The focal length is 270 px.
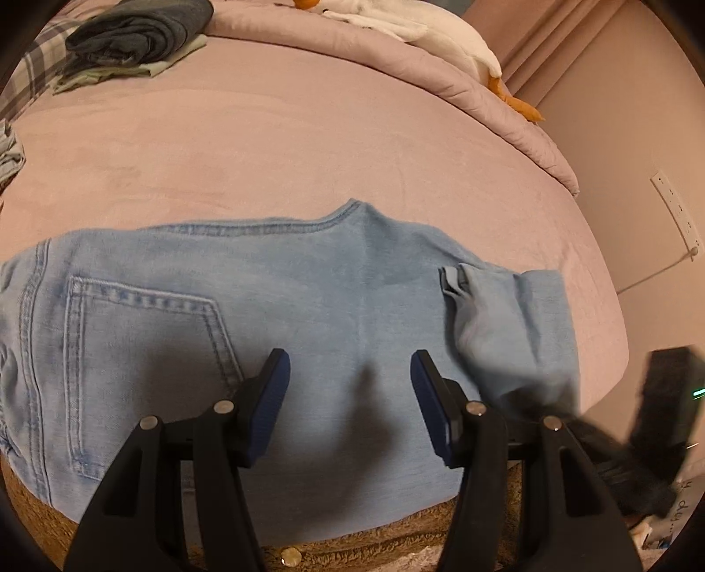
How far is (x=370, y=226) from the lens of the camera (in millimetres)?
177

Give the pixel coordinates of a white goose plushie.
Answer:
(440, 31)

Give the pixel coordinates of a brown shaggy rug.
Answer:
(382, 537)

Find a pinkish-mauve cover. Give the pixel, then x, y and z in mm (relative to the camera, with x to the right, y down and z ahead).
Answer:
[286, 144], at (-61, -130, 216)

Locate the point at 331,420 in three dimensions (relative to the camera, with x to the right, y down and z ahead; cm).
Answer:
(-1.2, 7.1, 13.2)

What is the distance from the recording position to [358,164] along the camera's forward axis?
0.240 meters

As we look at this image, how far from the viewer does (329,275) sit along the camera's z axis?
0.170 metres

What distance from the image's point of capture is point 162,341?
0.108 metres

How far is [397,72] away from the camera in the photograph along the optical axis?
42.7 cm

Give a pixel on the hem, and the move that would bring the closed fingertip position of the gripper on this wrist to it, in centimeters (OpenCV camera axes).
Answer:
(453, 278), offset (7.8, -4.2, 6.9)

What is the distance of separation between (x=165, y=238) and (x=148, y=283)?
27 mm

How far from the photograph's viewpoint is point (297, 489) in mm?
108

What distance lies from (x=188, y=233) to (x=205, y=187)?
0.057 m

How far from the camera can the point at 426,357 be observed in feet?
0.347

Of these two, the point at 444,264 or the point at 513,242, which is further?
the point at 513,242

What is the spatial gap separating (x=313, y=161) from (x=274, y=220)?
0.098 meters

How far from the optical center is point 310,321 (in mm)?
153

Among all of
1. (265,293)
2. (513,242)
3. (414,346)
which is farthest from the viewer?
(513,242)

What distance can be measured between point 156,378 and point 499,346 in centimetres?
21.7

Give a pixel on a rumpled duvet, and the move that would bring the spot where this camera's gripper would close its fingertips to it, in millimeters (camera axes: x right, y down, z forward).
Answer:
(440, 74), offset (195, -512, 308)

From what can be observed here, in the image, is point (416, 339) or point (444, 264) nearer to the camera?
point (416, 339)

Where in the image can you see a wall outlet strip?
(676,210)

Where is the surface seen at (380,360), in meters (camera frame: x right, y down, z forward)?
(0.016, 0.044, 0.160)
